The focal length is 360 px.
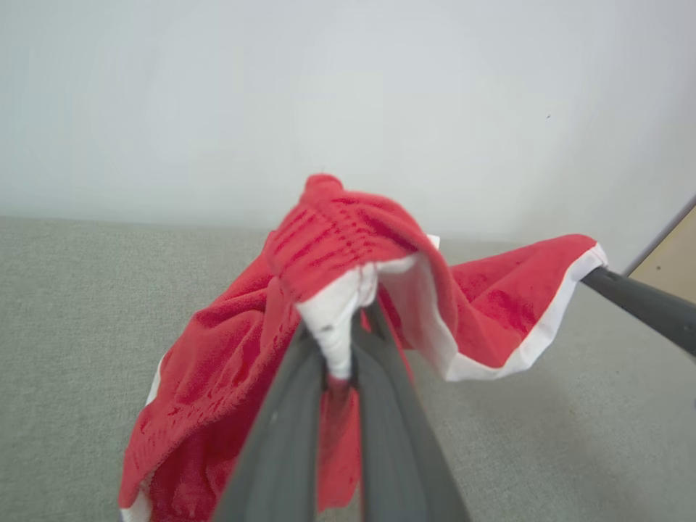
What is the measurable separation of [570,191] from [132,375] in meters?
0.888

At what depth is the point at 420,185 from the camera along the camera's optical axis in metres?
0.612

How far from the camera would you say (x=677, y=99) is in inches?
29.26

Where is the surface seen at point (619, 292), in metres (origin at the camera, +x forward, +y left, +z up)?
(0.211, -0.160, -0.019)

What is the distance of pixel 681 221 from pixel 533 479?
1289 mm

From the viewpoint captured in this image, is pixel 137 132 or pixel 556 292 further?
pixel 137 132

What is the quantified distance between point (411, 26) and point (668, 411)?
1.760 ft

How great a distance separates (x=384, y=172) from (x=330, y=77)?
0.577ft

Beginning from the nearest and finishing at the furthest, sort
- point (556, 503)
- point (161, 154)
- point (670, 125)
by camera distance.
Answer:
point (556, 503), point (161, 154), point (670, 125)

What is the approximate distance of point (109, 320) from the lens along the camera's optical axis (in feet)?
0.807

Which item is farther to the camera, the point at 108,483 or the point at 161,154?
the point at 161,154

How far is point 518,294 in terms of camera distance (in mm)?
216

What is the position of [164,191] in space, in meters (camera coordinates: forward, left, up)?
(0.445, 0.237, 0.089)

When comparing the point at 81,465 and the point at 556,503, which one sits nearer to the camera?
the point at 81,465

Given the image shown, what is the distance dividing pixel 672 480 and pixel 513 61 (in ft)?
1.784

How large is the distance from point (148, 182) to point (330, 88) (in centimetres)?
25.9

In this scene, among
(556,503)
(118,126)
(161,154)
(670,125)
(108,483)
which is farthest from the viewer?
(670,125)

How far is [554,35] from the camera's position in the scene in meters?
0.529

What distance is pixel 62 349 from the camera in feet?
0.721

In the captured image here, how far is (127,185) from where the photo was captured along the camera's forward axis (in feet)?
1.382

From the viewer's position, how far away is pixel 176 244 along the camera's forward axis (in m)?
0.339

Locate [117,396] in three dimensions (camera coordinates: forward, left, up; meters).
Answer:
(0.208, 0.139, -0.082)

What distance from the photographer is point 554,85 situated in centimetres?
58.9
